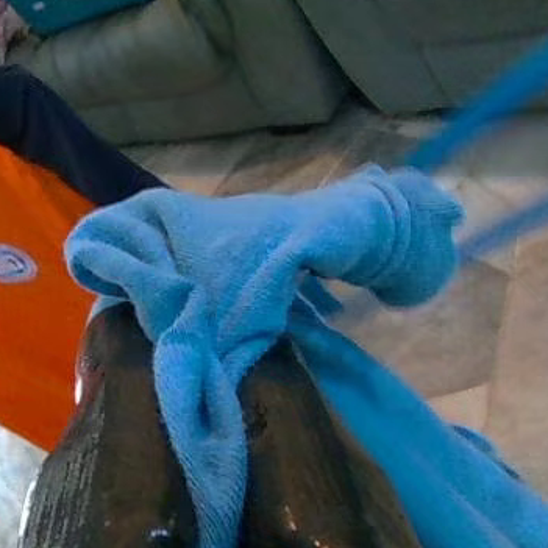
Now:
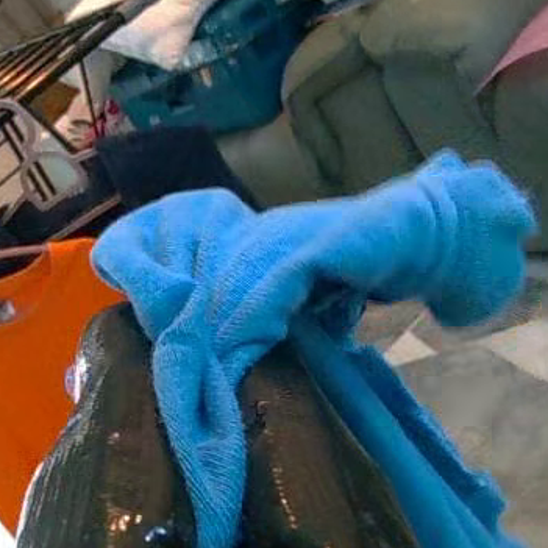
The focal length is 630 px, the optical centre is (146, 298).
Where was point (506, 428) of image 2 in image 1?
hidden
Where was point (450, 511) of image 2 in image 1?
on the gripper
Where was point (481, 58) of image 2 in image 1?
out of view
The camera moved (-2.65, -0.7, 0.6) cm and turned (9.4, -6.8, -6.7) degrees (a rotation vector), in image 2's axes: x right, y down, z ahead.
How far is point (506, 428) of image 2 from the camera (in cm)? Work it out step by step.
Same point in image 1: hidden, so can't triangulate
Depth by eye ≈ 91.8 cm
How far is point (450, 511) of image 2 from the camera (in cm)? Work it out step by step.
Same point in image 1: it moves with the camera, so can't triangulate
Depth by eye ≈ 8.2 cm
